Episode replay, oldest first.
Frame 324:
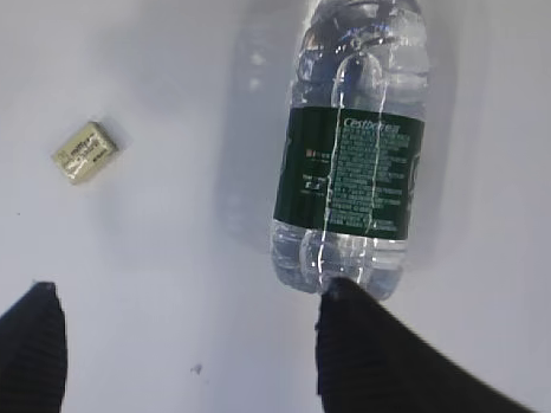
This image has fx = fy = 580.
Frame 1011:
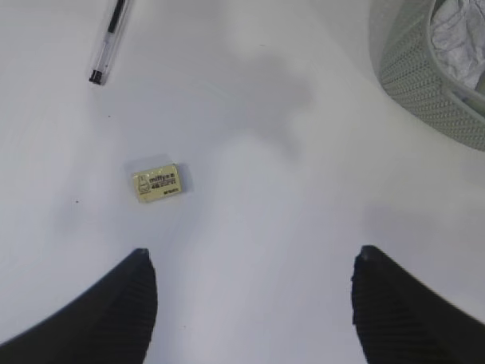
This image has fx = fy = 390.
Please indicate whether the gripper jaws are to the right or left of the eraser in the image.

right

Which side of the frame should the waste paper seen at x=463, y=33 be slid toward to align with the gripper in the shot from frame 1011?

left

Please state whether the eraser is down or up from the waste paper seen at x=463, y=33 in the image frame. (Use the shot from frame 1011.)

down

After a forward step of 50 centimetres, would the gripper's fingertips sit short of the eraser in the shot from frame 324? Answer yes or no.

No.

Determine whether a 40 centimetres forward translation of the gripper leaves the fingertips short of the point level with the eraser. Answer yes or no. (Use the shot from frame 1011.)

No.

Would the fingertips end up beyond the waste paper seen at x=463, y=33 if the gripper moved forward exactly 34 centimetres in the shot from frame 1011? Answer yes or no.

Yes.

